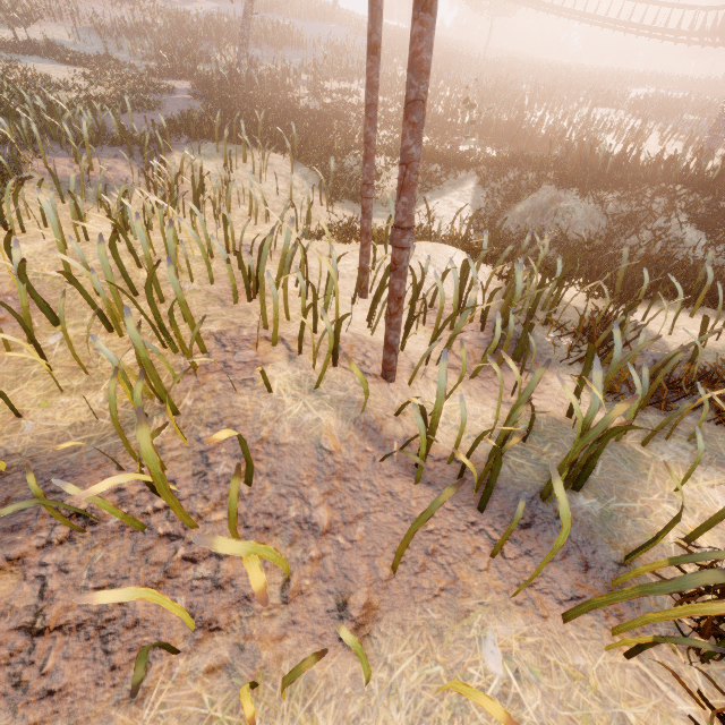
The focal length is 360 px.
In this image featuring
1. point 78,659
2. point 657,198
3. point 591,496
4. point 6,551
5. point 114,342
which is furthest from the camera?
point 657,198

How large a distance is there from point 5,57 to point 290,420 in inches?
1075

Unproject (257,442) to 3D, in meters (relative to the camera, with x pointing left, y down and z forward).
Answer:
(0.84, 0.64, 2.91)

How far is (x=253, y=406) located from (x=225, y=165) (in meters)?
9.02

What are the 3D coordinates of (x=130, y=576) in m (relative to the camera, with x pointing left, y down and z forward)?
(1.47, 1.36, 2.31)

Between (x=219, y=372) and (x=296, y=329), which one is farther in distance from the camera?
(x=296, y=329)

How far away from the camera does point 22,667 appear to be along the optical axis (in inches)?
78.8

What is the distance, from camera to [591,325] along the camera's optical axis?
5266mm

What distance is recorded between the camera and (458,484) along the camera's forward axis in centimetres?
203

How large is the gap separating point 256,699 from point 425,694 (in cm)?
91

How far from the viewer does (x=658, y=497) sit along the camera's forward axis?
3.13 meters

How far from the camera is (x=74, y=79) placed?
1627cm

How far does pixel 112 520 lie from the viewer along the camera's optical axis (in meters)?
2.49

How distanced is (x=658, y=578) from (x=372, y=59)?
5.40 m

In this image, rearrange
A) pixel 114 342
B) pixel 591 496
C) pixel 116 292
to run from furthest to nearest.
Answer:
pixel 114 342
pixel 116 292
pixel 591 496

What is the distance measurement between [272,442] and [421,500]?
1290 millimetres

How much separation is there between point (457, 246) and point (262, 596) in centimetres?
716

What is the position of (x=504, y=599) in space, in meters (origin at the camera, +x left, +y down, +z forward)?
(-0.92, 1.53, 2.34)

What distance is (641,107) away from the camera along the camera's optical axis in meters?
23.9

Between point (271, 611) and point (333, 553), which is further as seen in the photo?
point (333, 553)

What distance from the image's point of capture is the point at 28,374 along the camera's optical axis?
11.6ft

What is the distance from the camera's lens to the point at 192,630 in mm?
2148

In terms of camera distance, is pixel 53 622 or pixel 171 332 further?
pixel 171 332
